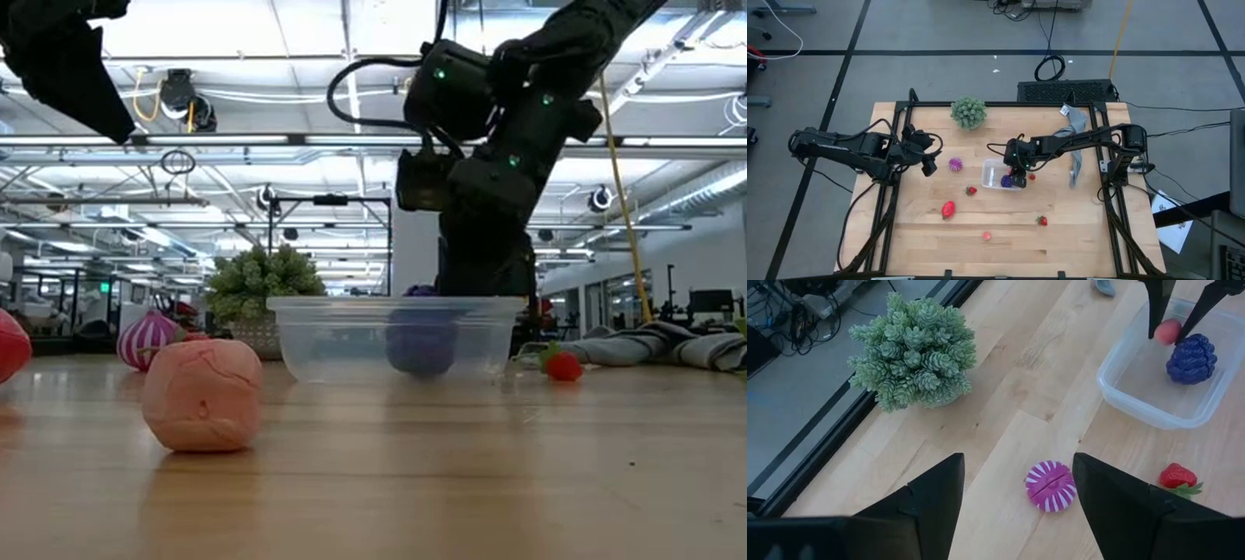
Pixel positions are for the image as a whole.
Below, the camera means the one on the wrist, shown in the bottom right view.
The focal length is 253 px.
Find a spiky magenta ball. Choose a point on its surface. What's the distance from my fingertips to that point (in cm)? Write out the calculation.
Where the fingertips would meet: pixel (1021, 466), depth ≈ 11.0 cm
Spiky magenta ball: pixel (1050, 486), depth ≈ 26.1 cm
Ahead = object depth − fingertip depth = 26.1 − 11.0 = 15.1 cm
Right of the fingertips ≈ 4.4 cm
Down from the fingertips ≈ 4.8 cm
Distance = √(ahead² + right² + down²) = √(15.1² + 4.4² + 4.8²) = 16.4 cm
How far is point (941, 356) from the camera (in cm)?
26.8
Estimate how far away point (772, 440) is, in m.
1.606
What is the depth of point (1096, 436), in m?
0.315
